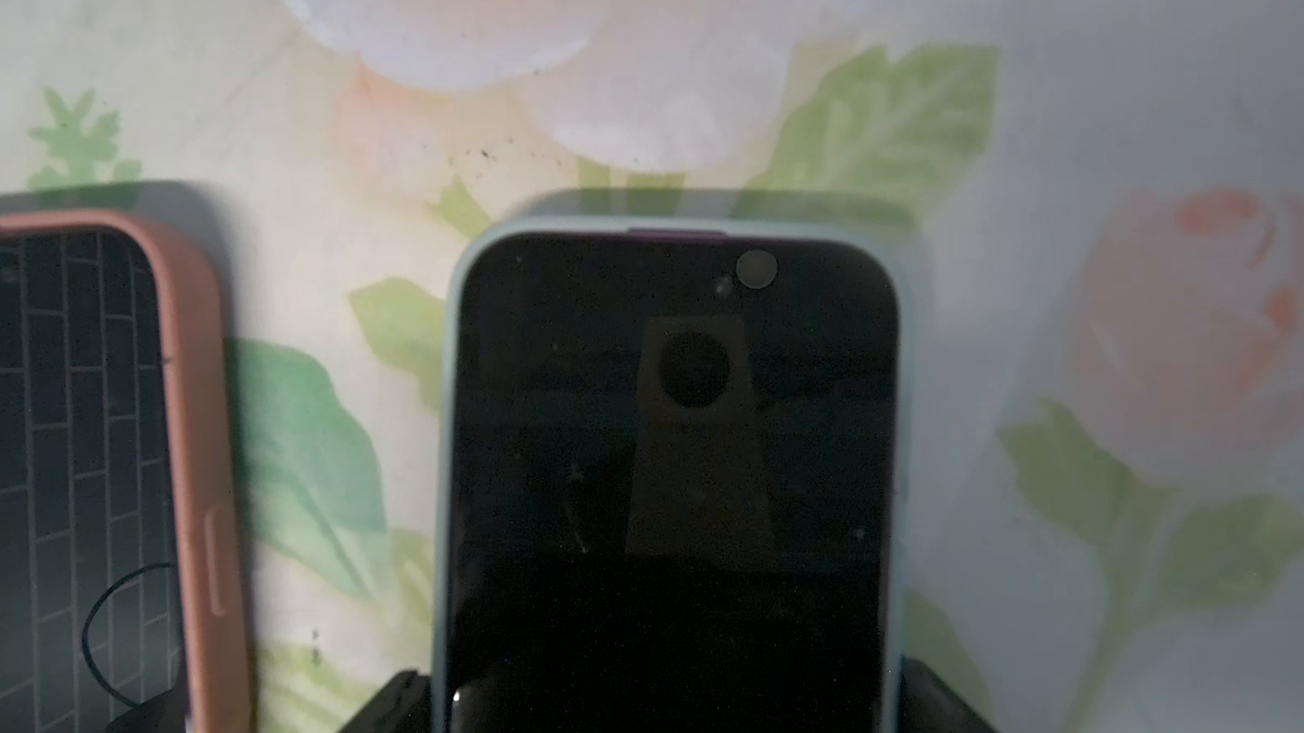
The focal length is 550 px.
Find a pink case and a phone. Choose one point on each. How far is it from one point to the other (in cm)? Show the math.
Pink case: at (182, 272), depth ≈ 9.5 cm
Phone: at (666, 683), depth ≈ 8.6 cm
Offset across the image ≈ 10.4 cm
Depth offset = 9.5 - 8.6 = 0.9 cm
Total distance = sqrt(offset across the image^2 + depth offset^2) = sqrt(10.4^2 + 0.9^2) = 10.4 cm
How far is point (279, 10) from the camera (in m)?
0.103
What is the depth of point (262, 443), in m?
0.103
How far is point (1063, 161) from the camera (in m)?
0.094
